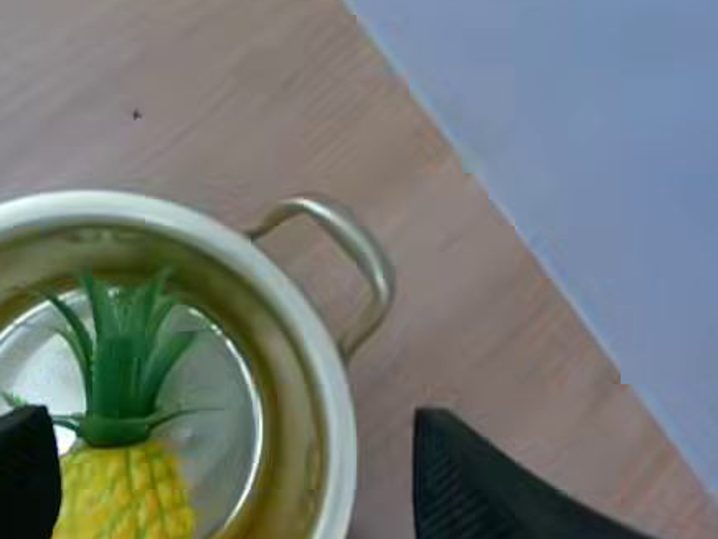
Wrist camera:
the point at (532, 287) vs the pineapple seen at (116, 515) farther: the point at (532, 287)
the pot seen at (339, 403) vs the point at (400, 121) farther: the point at (400, 121)
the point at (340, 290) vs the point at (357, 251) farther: the point at (340, 290)
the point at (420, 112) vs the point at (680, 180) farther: the point at (420, 112)
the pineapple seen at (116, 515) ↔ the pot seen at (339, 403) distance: 7.6 cm
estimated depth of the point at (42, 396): 24.6 cm
